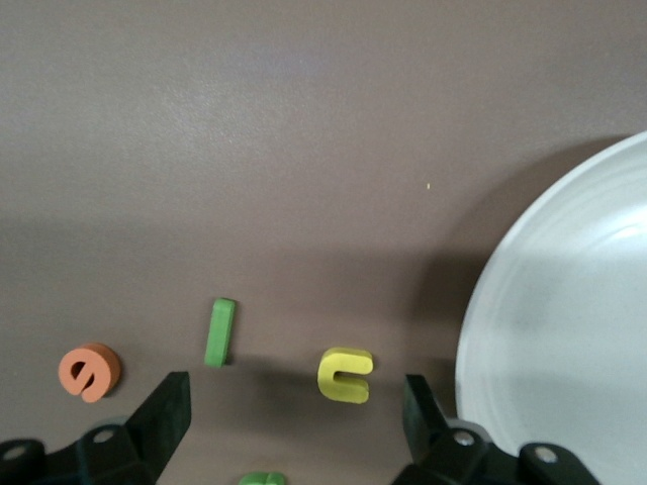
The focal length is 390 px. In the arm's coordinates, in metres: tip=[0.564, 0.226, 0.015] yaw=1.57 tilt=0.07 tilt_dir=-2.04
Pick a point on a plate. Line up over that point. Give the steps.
Plate: at (551, 361)
Where the gripper would land: (305, 367)
Error right in the picture ~ 0.109 m
Error up in the picture ~ 0.006 m
Picture right, in the arm's axes = (cos(yaw), sin(yaw)) = (cos(1.57), sin(1.57)) = (0.001, 1.000)
Picture up, in the arm's axes = (-sin(yaw), cos(yaw)) = (-1.000, 0.001)
Move = error right * picture right + error up * picture up = 0.109 * (0.001, 1.000) + 0.006 * (-1.000, 0.001) = (-0.006, 0.109) m
Goal = tip + move = (0.564, 0.226) + (-0.006, 0.109) = (0.558, 0.335) m
Length of the move = sqrt((-0.006)**2 + 0.109**2) = 0.109 m
Lined up already (within 0.02 m)? 0.109 >= 0.02, so no
